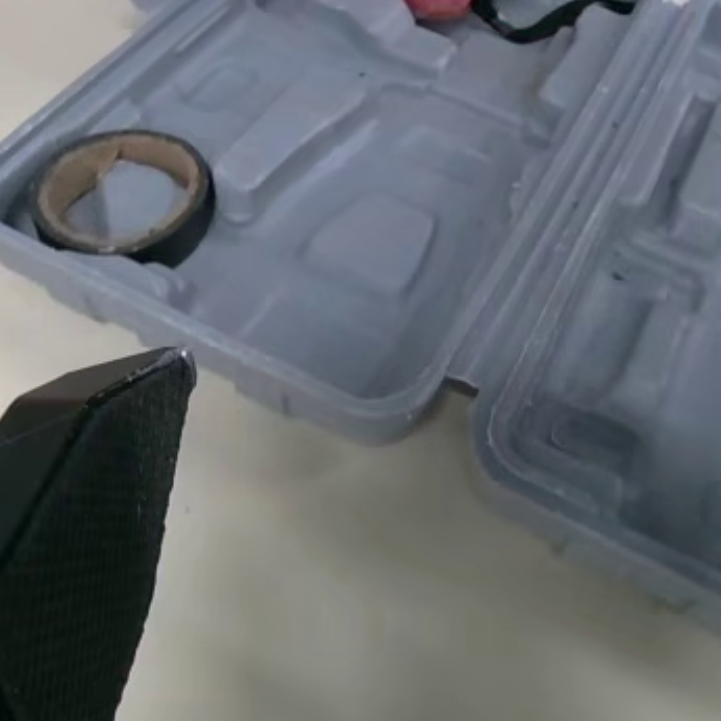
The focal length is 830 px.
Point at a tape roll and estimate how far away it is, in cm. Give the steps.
Position in the image: (76, 172)
Edges: (36, 181), (214, 205)
Size in pixels = √((214 − 36)² + (205 − 181)²) = 180 px
Real size ≈ 4.4 cm
Depth = focal length × real size ÷ size in pixels = 830 × 4.4 ÷ 180 = 20.3 cm
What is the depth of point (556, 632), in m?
0.158
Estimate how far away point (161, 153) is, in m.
0.211
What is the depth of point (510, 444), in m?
0.160
